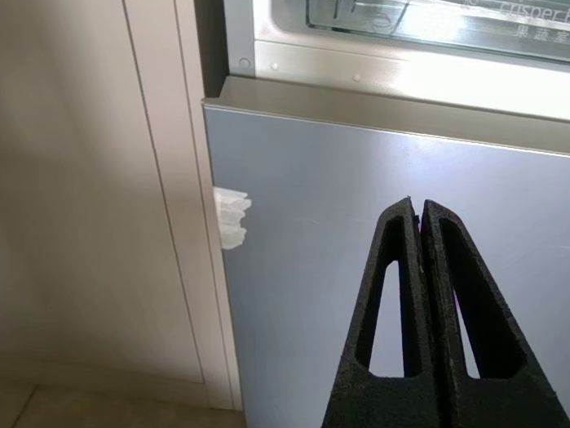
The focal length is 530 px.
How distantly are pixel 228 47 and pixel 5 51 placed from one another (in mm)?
250

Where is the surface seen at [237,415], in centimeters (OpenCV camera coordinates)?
(-9.2, 40.3, 109.2)

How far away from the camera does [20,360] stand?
3.606 ft

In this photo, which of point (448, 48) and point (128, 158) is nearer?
point (448, 48)

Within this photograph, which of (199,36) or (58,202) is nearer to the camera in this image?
(199,36)

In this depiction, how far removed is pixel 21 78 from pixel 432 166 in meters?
0.46

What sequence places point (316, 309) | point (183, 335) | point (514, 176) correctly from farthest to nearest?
point (183, 335)
point (316, 309)
point (514, 176)

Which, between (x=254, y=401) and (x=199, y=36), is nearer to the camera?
(x=199, y=36)

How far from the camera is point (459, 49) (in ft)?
1.65

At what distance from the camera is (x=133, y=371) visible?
105.5 centimetres

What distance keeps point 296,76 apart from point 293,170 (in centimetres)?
9.5

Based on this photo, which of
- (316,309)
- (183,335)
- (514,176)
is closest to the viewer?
(514,176)

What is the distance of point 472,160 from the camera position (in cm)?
49.4

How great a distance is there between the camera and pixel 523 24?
1.590ft

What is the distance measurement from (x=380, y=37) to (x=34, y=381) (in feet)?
3.26

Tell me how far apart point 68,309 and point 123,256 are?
196 mm

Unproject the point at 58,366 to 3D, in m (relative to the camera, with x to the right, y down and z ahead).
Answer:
(-0.424, 0.290, 1.092)

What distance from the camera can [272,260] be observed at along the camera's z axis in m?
0.64

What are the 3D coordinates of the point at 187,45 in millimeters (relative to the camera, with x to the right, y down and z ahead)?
(-96, -173, 577)

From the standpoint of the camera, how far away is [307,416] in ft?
2.93

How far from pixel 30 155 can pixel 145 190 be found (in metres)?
0.14

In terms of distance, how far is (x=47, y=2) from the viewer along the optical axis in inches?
22.66

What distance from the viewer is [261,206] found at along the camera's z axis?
58.9 centimetres
